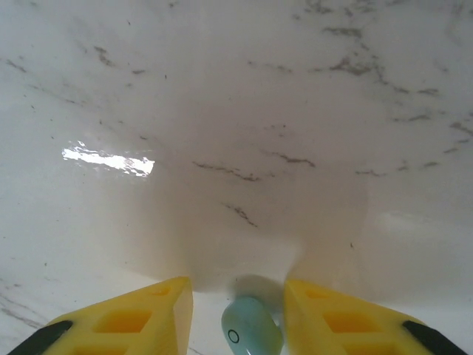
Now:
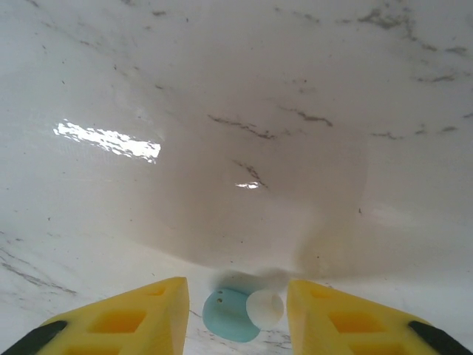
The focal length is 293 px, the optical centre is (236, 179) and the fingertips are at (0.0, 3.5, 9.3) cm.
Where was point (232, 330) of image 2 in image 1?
out of view
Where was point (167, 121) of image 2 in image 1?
[154, 169]
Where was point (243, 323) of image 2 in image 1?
out of view
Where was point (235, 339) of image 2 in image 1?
out of view
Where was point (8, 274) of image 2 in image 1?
[8, 318]
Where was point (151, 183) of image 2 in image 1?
[143, 226]
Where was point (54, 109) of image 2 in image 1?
[44, 162]
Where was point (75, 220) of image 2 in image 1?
[71, 264]
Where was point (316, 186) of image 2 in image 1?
[306, 224]
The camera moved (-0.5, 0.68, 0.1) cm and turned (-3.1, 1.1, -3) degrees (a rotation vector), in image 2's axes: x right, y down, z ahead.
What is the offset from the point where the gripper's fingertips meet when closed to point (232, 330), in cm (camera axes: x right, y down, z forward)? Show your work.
Match in image 1: out of view, so can't triangulate
Estimated depth: about 9.4 cm
Right of the camera = (x - centre x) * depth / focal length = (232 - 236) * 9.4 / 293 = -0.1 cm
Down from the camera = (y - centre y) * depth / focal length = (330 - 179) * 9.4 / 293 = 4.8 cm
Offset = (right, down, depth) - fingertips = (-0.1, 4.8, 9.4) - (0.0, 3.5, 9.3) = (-0.1, 1.3, 0.1) cm
Between the fingers? maybe
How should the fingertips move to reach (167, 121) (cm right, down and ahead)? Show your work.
Match in image 1: (154, 169)
Lens distortion: small
Corrected for the turn = (154, 169) rotated by (3.1, -1.1, 3) degrees = (149, 149)
Parallax in y = 149 - 121 = 28 px
Pixels from centre = 149 - 179 = -30 px
Depth = (focal length * move down - pixels from centre * move ahead) / parallax = (293 * 0.68 - (-30) * 0.1) / 28 = (199.24 - (-3)) / 28 = 202.24 / 28 = 7.2 cm
Right of the camera = (x - centre x) * depth / focal length = (167 - 236) * 7.2 / 293 = -1.7 cm
Down from the camera = (y - centre y) * depth / focal length = (121 - 179) * 7.2 / 293 = -1.4 cm
Offset = (right, down, depth) - fingertips = (-1.7, -1.4, 7.2) - (0.0, 3.5, 9.3) = (-1.7, -4.9, -2.1) cm
Between the fingers? no
